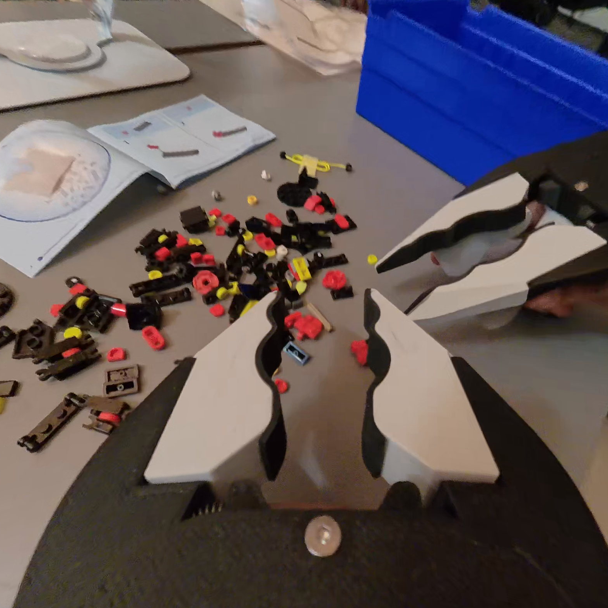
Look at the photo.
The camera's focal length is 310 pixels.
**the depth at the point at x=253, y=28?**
51.6cm

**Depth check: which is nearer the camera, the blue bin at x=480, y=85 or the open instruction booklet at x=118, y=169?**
the open instruction booklet

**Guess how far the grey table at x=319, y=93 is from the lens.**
42.5cm

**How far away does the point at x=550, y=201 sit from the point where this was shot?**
17.4cm

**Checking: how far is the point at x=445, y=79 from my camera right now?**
30.5cm

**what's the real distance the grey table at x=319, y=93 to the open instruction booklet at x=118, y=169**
29.7cm

